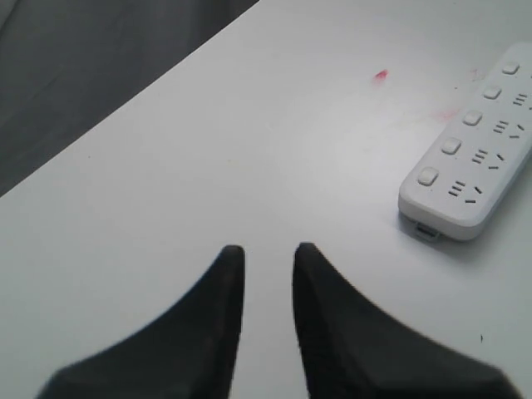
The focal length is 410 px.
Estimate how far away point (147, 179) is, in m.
0.499
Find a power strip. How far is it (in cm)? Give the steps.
Position in the image: (470, 166)
Endpoints: (452, 119), (521, 168)
Span in pixels = sqrt((521 - 452)**2 + (168 - 119)**2) = 85 px
Real span ~ 7.6 cm
Depth = focal length * real span / span in pixels = 410 * 7.6 / 85 = 36.7 cm
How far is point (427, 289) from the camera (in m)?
0.089
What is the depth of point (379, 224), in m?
0.385
